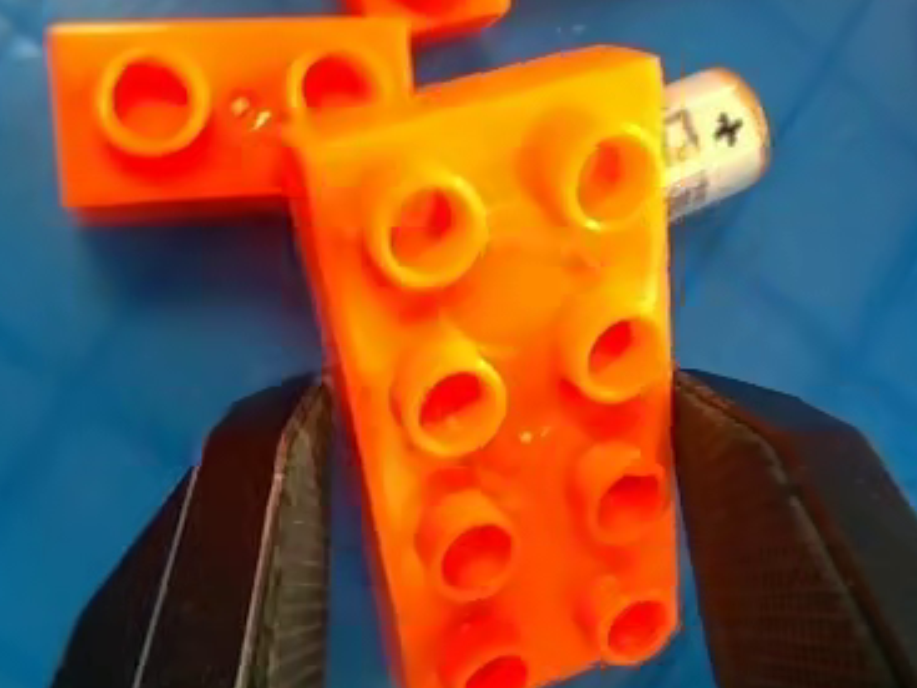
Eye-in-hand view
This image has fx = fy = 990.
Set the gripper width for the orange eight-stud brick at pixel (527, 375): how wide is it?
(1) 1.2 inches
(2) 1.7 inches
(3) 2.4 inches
(1) 1.2 inches
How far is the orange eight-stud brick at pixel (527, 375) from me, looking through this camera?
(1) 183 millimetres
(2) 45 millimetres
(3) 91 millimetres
(3) 91 millimetres
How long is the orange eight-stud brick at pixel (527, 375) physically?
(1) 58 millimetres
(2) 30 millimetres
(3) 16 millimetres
(1) 58 millimetres
